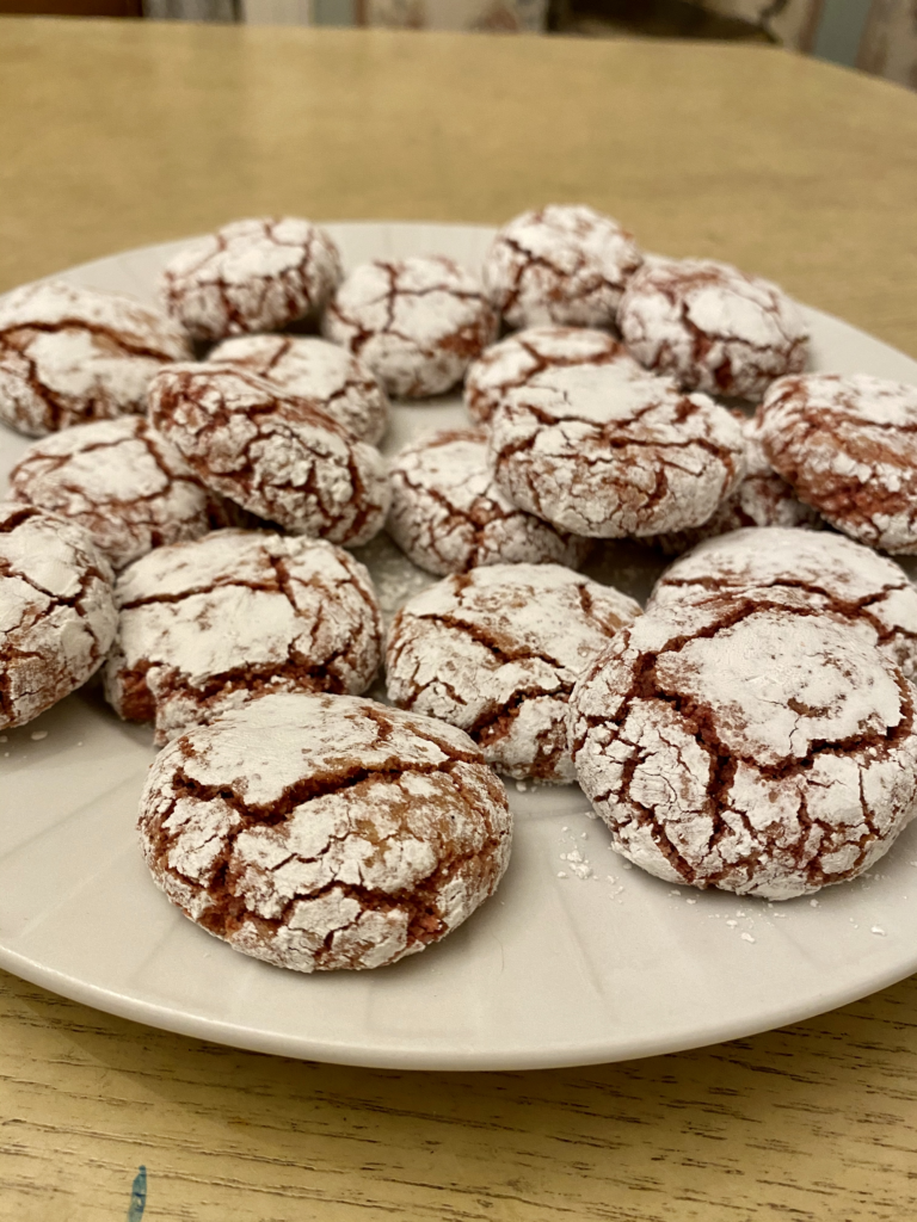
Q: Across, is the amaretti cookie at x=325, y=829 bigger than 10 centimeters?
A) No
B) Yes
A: A
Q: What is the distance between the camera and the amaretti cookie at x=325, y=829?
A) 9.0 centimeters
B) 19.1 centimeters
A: B
